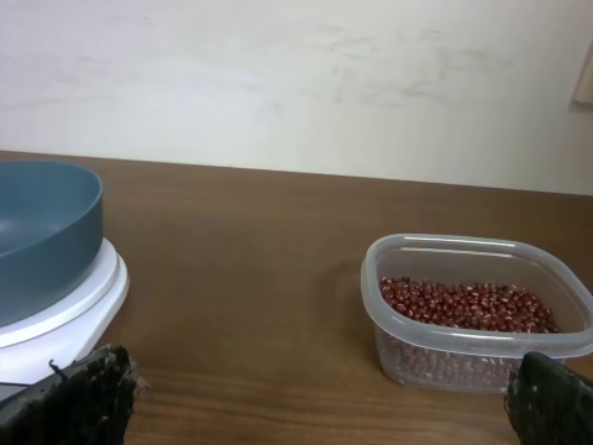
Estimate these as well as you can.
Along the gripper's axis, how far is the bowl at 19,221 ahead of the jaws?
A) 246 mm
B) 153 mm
A)
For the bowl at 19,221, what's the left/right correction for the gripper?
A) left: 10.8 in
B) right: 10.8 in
A)
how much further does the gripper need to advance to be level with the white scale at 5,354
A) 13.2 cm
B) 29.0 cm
A)
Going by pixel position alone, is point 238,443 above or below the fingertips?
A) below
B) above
A)
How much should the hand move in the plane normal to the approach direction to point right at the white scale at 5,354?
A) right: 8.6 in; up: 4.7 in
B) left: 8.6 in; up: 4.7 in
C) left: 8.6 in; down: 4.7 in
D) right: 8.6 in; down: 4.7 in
C)
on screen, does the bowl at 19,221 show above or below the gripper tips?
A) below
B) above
B)
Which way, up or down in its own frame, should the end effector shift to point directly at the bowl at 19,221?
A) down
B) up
A)
